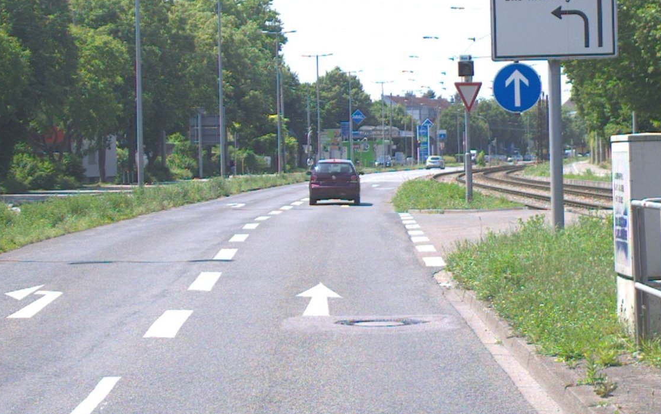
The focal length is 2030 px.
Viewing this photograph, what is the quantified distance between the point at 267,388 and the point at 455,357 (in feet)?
8.01

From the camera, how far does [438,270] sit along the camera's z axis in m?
25.3

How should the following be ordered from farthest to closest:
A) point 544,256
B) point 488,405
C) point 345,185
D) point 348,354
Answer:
point 345,185 → point 544,256 → point 348,354 → point 488,405

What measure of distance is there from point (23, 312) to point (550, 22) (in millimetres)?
8030

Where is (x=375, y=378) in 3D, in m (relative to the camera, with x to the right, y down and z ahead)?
(0.30, 1.16, 13.87)

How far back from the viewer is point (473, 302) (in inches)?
811

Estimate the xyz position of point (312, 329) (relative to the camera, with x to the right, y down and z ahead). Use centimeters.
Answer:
(-15, 104, 1729)

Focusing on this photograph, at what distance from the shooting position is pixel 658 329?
44.1ft

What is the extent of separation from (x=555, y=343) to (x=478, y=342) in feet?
7.20

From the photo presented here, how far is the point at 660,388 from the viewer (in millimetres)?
11787

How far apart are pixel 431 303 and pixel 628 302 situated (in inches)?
221

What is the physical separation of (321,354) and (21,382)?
2731 millimetres

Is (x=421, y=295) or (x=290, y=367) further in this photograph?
(x=421, y=295)

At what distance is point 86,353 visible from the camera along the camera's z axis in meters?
15.7

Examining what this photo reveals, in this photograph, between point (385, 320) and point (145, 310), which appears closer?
point (385, 320)

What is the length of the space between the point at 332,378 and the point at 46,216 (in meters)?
26.3

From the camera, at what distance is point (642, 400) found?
11357mm

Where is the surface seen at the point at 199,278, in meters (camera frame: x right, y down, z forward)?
(-1.57, 0.84, 24.26)

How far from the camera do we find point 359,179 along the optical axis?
6413cm

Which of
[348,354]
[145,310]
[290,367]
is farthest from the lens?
[145,310]

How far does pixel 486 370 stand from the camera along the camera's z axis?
14.3 m

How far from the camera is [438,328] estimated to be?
17459 mm

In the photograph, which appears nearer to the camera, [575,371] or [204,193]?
[575,371]
